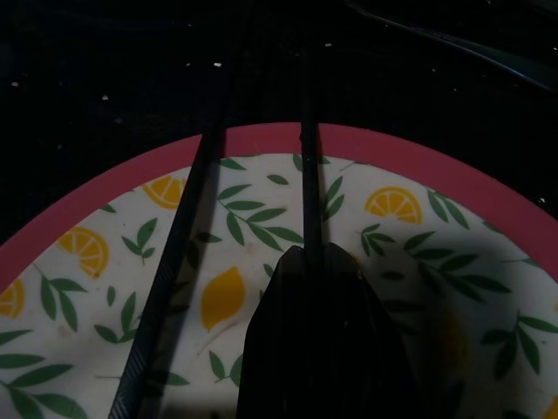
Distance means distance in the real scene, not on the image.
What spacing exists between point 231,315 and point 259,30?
0.160m

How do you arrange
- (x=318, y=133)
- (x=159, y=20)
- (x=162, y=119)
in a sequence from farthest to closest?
1. (x=159, y=20)
2. (x=162, y=119)
3. (x=318, y=133)

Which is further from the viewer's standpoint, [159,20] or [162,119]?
[159,20]

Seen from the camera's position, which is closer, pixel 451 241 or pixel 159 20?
pixel 451 241

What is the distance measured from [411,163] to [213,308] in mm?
86

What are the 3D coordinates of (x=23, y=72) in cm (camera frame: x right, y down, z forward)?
(-13.6, -7.0, 18.5)

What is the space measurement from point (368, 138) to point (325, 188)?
0.027m

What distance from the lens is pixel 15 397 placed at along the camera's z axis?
0.094m

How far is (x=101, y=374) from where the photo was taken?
98mm

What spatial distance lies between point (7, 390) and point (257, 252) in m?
0.078

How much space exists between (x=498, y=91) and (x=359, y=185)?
115 millimetres

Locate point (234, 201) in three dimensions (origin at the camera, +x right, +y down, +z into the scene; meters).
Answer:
(-0.016, -0.001, 0.124)

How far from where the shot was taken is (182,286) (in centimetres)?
11.1

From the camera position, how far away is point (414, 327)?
103 millimetres

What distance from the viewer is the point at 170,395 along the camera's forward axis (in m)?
0.096

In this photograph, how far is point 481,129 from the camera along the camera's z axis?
167 millimetres

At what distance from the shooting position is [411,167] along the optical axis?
0.421ft

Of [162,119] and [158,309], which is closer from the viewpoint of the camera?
[158,309]

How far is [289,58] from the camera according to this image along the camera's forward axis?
0.615 feet

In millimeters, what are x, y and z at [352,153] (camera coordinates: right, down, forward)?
(27, -19, 132)

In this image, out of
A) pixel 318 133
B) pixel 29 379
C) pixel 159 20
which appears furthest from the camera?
pixel 159 20

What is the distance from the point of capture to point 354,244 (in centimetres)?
11.7

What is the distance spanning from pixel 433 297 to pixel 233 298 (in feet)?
0.202
